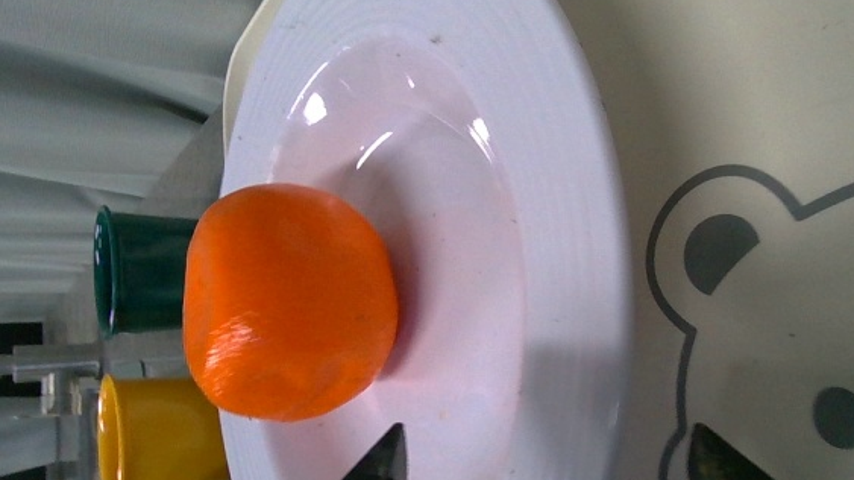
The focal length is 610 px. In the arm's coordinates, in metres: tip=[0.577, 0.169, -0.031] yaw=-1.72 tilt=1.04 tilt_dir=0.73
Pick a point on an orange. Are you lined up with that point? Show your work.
Orange: pixel (291, 296)
Where the gripper would land if lowered vertically: (588, 432)
Gap right in the picture ≈ -0.084 m
Gap up in the picture ≈ 0.027 m
Picture right, in the arm's axes = (cos(yaw), sin(yaw)) = (cos(-1.72), sin(-1.72)) = (-0.149, -0.989)
Picture up, in the arm's axes = (-sin(yaw), cos(yaw)) = (0.989, -0.149)
Move = gap right * picture right + gap up * picture up = -0.084 * (-0.149, -0.989) + 0.027 * (0.989, -0.149) = (0.039, 0.079) m
Target = tip + move = (0.577, 0.169) + (0.039, 0.079) = (0.616, 0.248) m
Distance to move = sqrt(0.039^2 + 0.079^2) = 0.088 m
Lined up (within 0.02 m)? 0.088 >= 0.02, so no
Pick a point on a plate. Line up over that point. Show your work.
Plate: pixel (419, 87)
Where the gripper would land if lowered vertically: (588, 432)
Gap right in the picture ≈ -0.075 m
Gap up in the picture ≈ 0.090 m
Picture right, in the arm's axes = (cos(yaw), sin(yaw)) = (cos(-1.72), sin(-1.72)) = (-0.149, -0.989)
Picture up, in the arm's axes = (-sin(yaw), cos(yaw)) = (0.989, -0.149)
Move = gap right * picture right + gap up * picture up = -0.075 * (-0.149, -0.989) + 0.090 * (0.989, -0.149) = (0.100, 0.061) m
Target = tip + move = (0.577, 0.169) + (0.100, 0.061) = (0.677, 0.230) m
Distance to move = sqrt(0.100^2 + 0.061^2) = 0.117 m
Lined up to begin with (within 0.02 m)? 0.117 >= 0.02, so no
